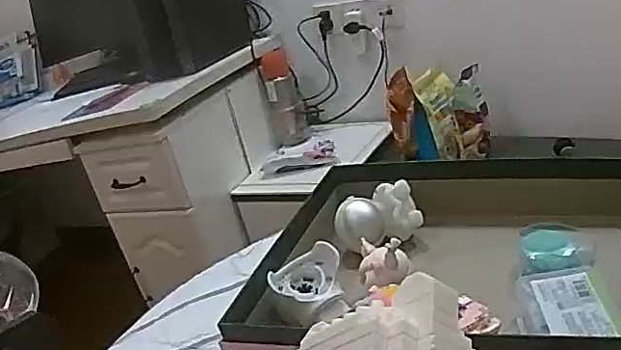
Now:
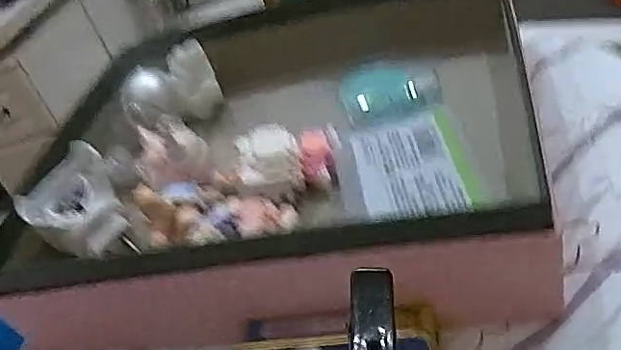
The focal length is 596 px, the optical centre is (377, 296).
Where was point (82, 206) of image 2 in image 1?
[313, 288]
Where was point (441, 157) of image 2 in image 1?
[594, 302]
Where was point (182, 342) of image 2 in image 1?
out of view
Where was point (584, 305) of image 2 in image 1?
out of view
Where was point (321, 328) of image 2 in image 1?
out of view
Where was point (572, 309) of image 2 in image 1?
out of view
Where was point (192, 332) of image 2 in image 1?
out of view
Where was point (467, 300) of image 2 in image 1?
out of view
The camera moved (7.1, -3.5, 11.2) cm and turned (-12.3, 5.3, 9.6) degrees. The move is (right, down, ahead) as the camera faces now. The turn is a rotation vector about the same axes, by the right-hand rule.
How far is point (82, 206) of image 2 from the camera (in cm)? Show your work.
Same point in image 1: (313, 288)
Lens distortion: too large to triangulate
Depth by eye: about 29.5 cm
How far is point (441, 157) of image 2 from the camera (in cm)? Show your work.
Same point in image 1: (594, 302)
Lens distortion: too large to triangulate
Depth by eye: about 24.4 cm
